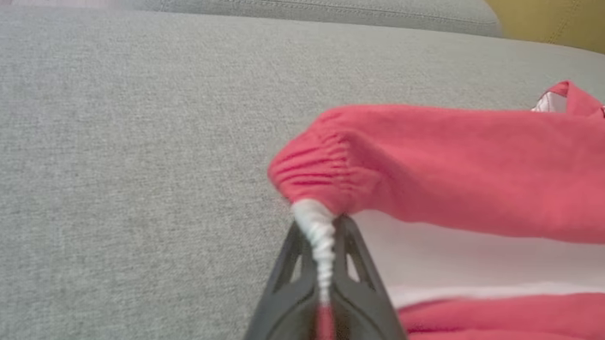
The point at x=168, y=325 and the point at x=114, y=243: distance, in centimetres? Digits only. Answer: 3.9
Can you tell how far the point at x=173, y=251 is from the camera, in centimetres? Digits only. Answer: 15.4
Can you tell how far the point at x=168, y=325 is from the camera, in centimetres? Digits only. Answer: 13.4
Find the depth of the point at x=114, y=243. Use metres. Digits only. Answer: 0.152
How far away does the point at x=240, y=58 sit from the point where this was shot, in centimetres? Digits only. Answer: 27.8
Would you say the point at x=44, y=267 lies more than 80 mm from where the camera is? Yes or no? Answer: Yes
